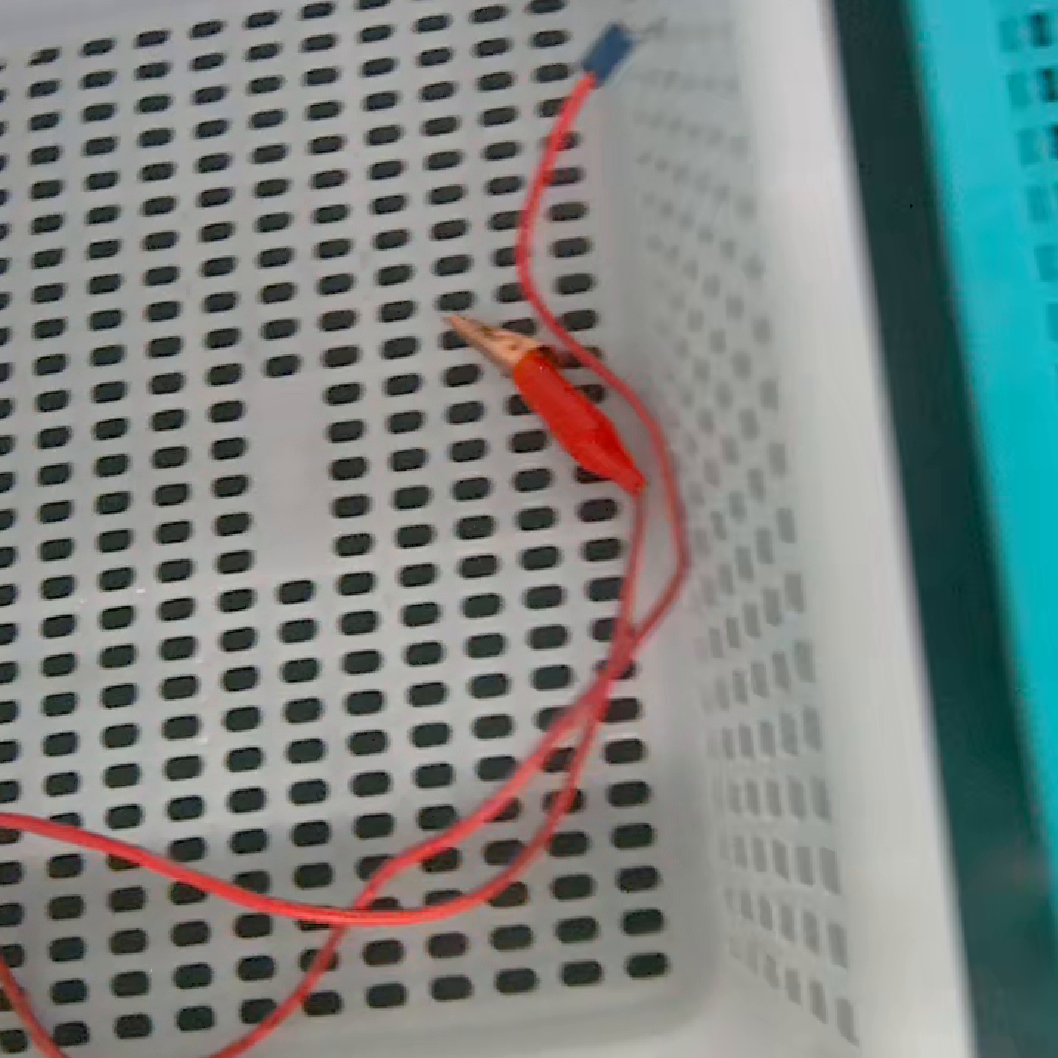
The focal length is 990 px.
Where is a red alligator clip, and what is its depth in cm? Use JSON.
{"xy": [568, 412], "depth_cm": 24.1}
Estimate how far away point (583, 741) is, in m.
0.237
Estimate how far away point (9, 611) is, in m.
0.258
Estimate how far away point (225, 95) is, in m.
0.274
